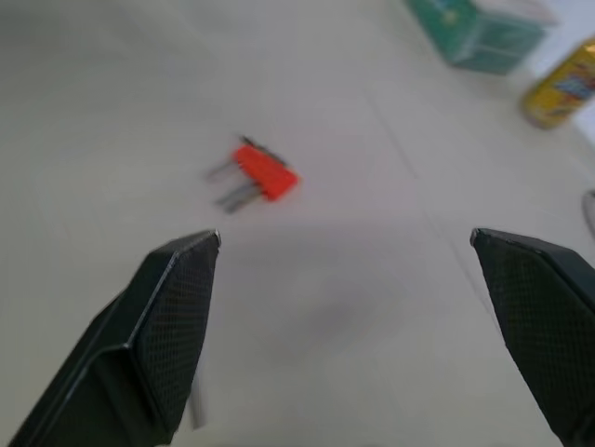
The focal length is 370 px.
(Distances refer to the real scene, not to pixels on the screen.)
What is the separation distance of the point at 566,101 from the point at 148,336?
604 millimetres

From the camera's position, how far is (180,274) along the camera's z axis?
76 millimetres

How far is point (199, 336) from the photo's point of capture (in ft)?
0.277

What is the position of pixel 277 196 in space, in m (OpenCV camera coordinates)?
(-0.011, -0.020, 0.268)

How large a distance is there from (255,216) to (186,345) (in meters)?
0.188

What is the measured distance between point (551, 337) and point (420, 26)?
23.09 inches

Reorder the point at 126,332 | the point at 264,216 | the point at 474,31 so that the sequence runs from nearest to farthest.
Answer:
the point at 126,332, the point at 264,216, the point at 474,31

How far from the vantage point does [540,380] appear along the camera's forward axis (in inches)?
2.87

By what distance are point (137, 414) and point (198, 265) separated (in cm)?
3.3

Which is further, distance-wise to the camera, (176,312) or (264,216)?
(264,216)

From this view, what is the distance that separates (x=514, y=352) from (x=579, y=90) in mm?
544

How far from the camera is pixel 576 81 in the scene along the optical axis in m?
0.467

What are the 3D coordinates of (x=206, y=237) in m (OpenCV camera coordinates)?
(-0.022, 0.004, 0.094)

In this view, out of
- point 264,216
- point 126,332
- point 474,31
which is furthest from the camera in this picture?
point 474,31

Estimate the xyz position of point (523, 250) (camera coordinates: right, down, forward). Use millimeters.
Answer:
(50, 6, 79)

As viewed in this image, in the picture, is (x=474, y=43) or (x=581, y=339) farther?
(x=474, y=43)

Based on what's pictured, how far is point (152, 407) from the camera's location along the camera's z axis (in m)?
0.064

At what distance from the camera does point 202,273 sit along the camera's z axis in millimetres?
90

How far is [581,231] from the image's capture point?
0.441 meters

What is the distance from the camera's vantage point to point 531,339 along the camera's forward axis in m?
0.076

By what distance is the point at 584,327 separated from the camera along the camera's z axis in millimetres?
61

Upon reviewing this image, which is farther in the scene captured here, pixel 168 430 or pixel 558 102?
pixel 558 102

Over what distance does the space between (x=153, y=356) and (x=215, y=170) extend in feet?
0.720
